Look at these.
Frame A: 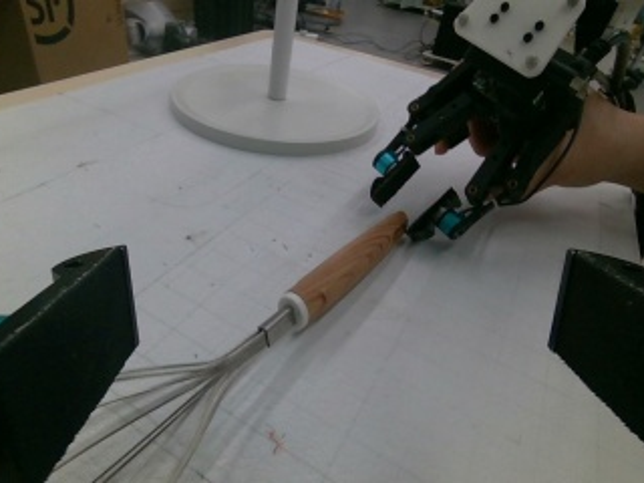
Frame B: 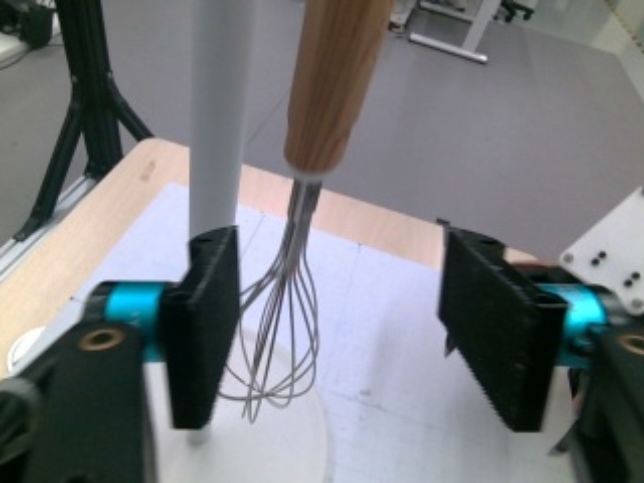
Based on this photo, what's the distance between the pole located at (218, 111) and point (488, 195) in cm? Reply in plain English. The distance of the pole located at (218, 111) from point (488, 195) is about 171.8 centimetres.
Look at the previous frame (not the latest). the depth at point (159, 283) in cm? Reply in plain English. From where the picture was taken, point (159, 283) is about 23.4 centimetres away.
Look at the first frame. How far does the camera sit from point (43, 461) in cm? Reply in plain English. The z-distance from the camera to point (43, 461) is 6.1 centimetres.
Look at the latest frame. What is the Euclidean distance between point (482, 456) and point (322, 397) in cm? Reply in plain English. The Euclidean distance from point (482, 456) to point (322, 397) measures 15.0 centimetres.
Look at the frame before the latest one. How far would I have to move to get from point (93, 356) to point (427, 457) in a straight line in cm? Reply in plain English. The real-world distance between point (93, 356) and point (427, 457) is approximately 15.1 centimetres.
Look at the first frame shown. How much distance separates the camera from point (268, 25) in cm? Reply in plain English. Relative to the camera, point (268, 25) sits at a depth of 321.6 centimetres.
